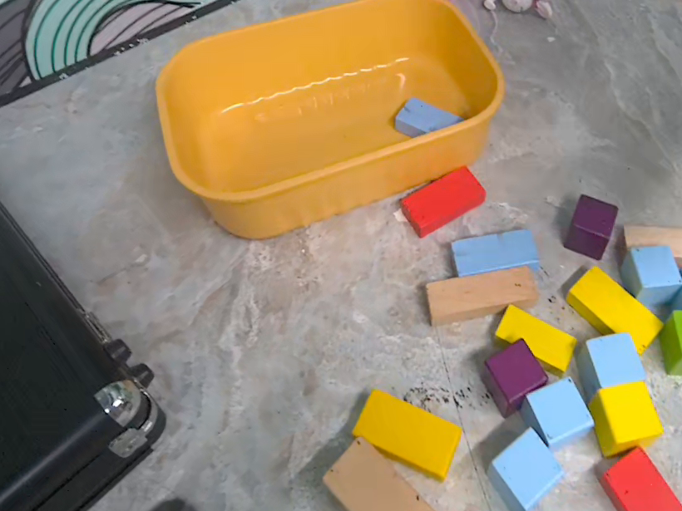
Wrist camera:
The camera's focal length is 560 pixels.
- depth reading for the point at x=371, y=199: 0.436 metres.
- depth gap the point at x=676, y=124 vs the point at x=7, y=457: 0.122 metres.
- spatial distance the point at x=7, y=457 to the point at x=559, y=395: 0.280 metres.
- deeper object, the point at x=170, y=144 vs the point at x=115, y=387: The point at x=170, y=144.
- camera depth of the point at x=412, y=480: 0.341 metres.
